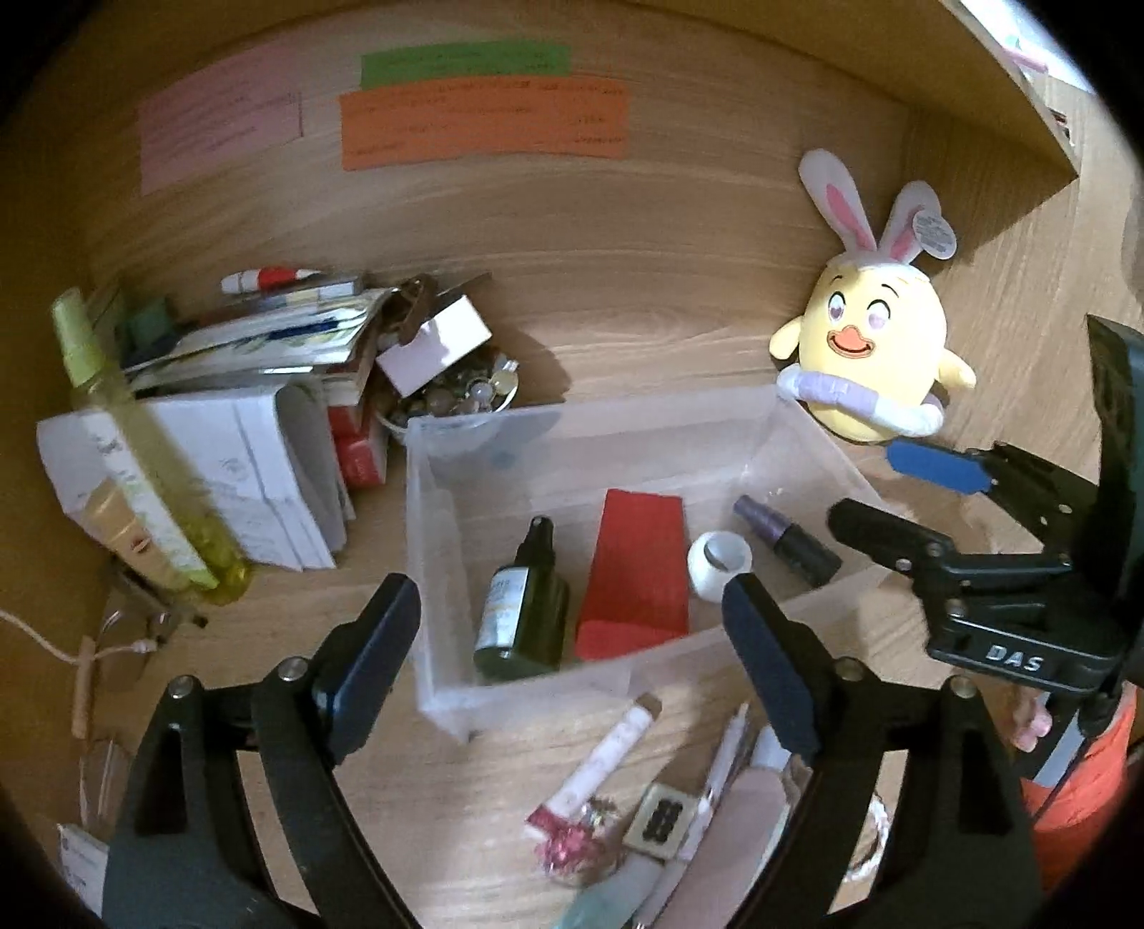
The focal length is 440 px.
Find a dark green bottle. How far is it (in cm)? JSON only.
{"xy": [526, 615], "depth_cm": 19.2}
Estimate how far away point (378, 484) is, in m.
0.289
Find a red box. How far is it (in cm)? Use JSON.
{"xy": [637, 572], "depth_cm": 23.7}
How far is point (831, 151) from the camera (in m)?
0.284
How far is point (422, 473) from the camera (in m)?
0.220
